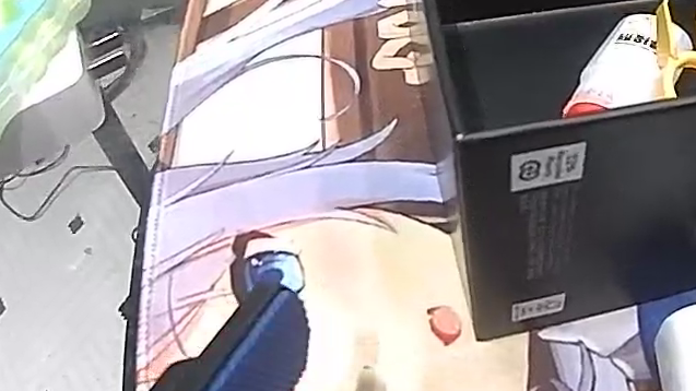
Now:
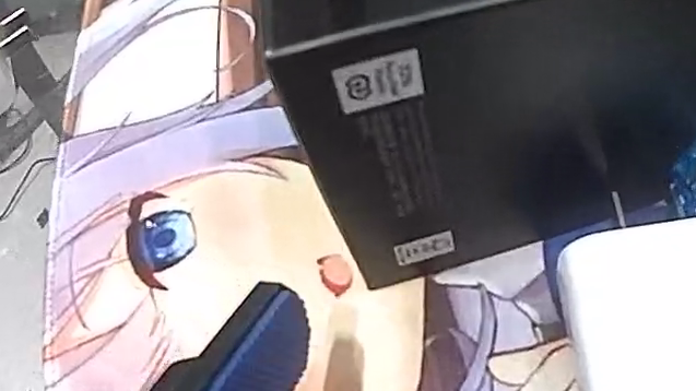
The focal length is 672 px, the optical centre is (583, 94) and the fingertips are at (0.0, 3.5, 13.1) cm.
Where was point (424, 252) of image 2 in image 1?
[536, 311]
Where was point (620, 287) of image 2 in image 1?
out of view
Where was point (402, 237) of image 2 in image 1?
[521, 297]
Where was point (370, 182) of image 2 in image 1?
[510, 250]
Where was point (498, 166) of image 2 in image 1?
[614, 240]
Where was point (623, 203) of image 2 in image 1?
out of view
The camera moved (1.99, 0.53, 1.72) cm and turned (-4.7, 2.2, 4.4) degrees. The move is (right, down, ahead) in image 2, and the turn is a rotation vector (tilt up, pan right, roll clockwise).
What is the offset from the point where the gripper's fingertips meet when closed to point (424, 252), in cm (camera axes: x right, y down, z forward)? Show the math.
In image 1: (536, 311)
Lens distortion: small
Corrected for the turn = (536, 311) rotated by (4.7, -2.2, -4.4) degrees = (526, 256)
Shift in x = 526 - 424 = 102 px
Pixels from centre = 526 - 583 = -57 px
Depth = (focal length * move right - pixels from centre * move ahead) / shift = (672 * 1.99 - (-57) * 1.72) / 102 = (1337.28 - (-98.04)) / 102 = 1435.32 / 102 = 14.1 cm
Right of the camera ~ -3.5 cm
Down from the camera ~ 3.5 cm
From the fingertips = (right, down, depth) - fingertips = (-3.5, 3.5, 14.1) - (0.0, 3.5, 13.1) = (-3.5, 0.0, 1.0) cm
Is that point where the fingertips would close? maybe
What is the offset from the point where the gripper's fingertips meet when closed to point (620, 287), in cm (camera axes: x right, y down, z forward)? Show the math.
In image 1: out of view, so can't triangulate
Depth ~ 11.7 cm
Right of the camera = (x - centre x) * depth / focal length = (620 - 583) * 11.7 / 672 = 0.6 cm
Down from the camera = (y - centre y) * depth / focal length = (287 - 94) * 11.7 / 672 = 3.4 cm
From the fingertips = (right, down, depth) - fingertips = (0.6, 3.4, 11.7) - (0.0, 3.5, 13.1) = (0.6, -0.1, -1.4) cm
Is that point where the fingertips would close? yes
